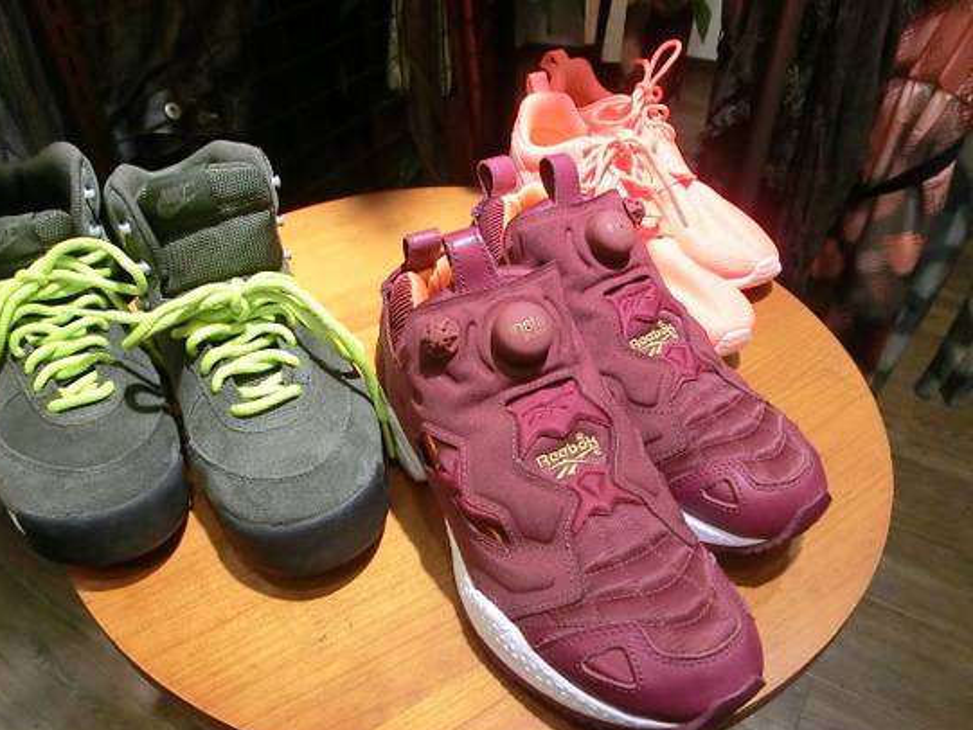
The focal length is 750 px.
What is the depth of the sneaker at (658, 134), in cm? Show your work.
Edges: (557, 48), (760, 285)
True span across the view ~ 27.3 cm
Span in pixels = sqrt((760 - 557)**2 + (285 - 48)**2) = 312 px
Distance from the camera = focal length * true span / span in pixels = 750 * 27.3 / 312 = 65.6 cm
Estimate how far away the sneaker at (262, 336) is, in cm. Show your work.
Edges: (133, 164), (338, 571)
True span across the view ~ 28.3 cm
Span in pixels = sqrt((338 - 133)**2 + (571 - 164)**2) = 456 px
Distance from the camera = focal length * true span / span in pixels = 750 * 28.3 / 456 = 46.5 cm
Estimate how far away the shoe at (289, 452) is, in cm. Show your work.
Edges: (190, 154), (330, 573)
True span across the view ~ 27.4 cm
Span in pixels = sqrt((330 - 190)**2 + (573 - 154)**2) = 442 px
Distance from the camera = focal length * true span / span in pixels = 750 * 27.4 / 442 = 46.5 cm
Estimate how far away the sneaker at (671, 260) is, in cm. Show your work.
Edges: (511, 153), (753, 307)
True span across the view ~ 23.0 cm
Span in pixels = sqrt((753 - 511)**2 + (307 - 153)**2) = 287 px
Distance from the camera = focal length * true span / span in pixels = 750 * 23.0 / 287 = 60.1 cm
